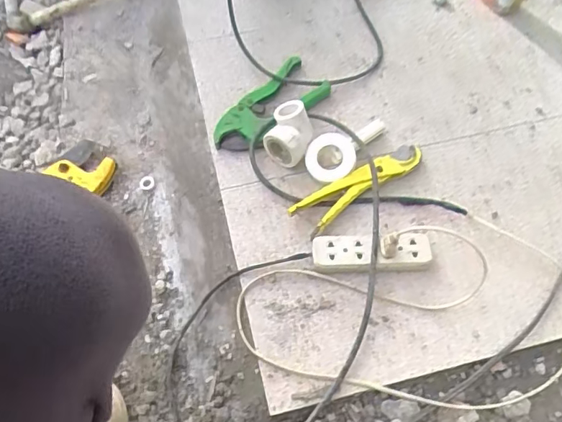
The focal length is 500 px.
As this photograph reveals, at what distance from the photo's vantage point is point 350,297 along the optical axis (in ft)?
1.989

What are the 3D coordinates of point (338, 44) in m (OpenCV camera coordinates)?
(0.088, -0.254, 0.763)

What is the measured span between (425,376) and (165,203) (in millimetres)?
410

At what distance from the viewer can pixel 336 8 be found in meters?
0.804

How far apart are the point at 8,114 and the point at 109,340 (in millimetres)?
703

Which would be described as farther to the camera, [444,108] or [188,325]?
[444,108]

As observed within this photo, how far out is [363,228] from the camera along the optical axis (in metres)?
0.634

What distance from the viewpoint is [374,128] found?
0.704 meters

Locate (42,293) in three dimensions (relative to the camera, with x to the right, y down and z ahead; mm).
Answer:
(-98, 34, 206)

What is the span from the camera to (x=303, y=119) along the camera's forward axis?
2.163 ft

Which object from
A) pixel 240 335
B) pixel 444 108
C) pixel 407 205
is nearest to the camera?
pixel 240 335

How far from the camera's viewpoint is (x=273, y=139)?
661 mm

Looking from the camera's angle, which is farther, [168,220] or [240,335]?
[168,220]

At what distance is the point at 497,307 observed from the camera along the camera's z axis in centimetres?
59.3

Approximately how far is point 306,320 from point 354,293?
6.7cm

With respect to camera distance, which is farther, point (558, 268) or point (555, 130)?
point (555, 130)

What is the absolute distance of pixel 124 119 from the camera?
772 millimetres

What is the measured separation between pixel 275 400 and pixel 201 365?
105 millimetres

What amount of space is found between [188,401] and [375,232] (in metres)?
0.297

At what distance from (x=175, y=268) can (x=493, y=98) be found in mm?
518

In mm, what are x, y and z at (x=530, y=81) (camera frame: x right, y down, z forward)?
(374, -194, 749)

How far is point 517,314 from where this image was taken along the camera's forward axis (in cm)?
58.6

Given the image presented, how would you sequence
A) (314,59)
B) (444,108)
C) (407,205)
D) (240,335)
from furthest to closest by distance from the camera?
(314,59)
(444,108)
(407,205)
(240,335)
